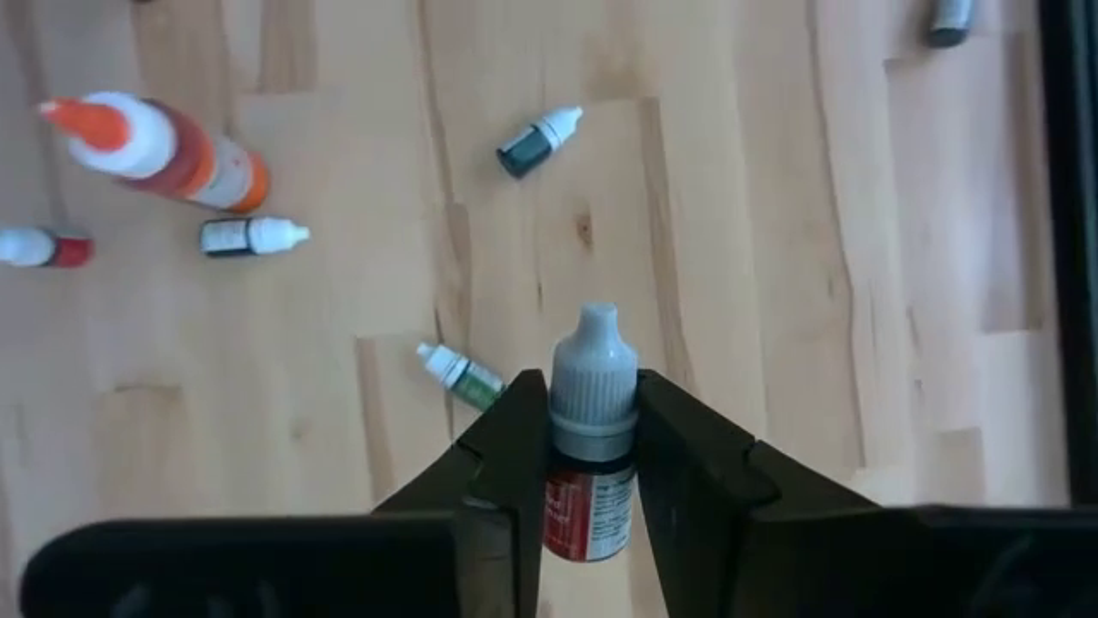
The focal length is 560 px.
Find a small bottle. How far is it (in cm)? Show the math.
Position in the image: (546, 134)
Opposite edges: (504, 168), (580, 108)
Span in the image = √((580 - 504)² + (168 - 108)²) = 97 px
True span ≈ 5.0 cm
Depth = focal length · true span / span in the image = 560 · 5.0 / 97 = 28.9 cm
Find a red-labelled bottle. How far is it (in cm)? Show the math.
Position in the image: (139, 143)
Opposite edges: (136, 187), (172, 109)
Span in the image = √((172 - 136)² + (187 - 109)²) = 86 px
True span ≈ 3.2 cm
Depth = focal length · true span / span in the image = 560 · 3.2 / 86 = 20.8 cm
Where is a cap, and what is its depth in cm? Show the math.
Position in the image: (592, 392)
Opposite edges: (591, 437), (596, 305)
Span in the image = √((596 - 591)² + (437 - 305)²) = 132 px
True span ≈ 2.2 cm
Depth = focal length · true span / span in the image = 560 · 2.2 / 132 = 9.3 cm
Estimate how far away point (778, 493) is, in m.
0.063
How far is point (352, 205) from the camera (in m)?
0.289
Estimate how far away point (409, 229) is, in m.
0.292
